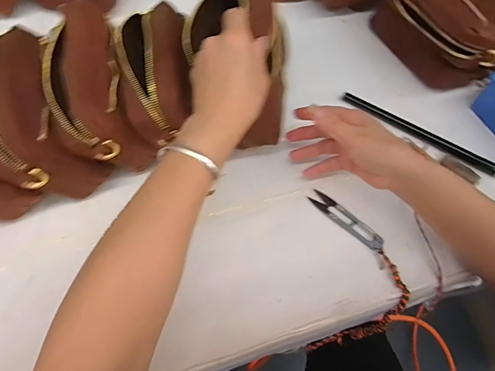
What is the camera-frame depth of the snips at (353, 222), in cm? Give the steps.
Edges: (308, 196), (381, 251)
Physical size parallel to the image plane ≈ 10.8 cm
Size in pixels = sqrt((381 - 308)^2 + (251 - 196)^2) = 91 px
Focal length ≈ 350 px
Depth = focal length * physical size / size in pixels = 350 * 10.8 / 91 = 41.5 cm
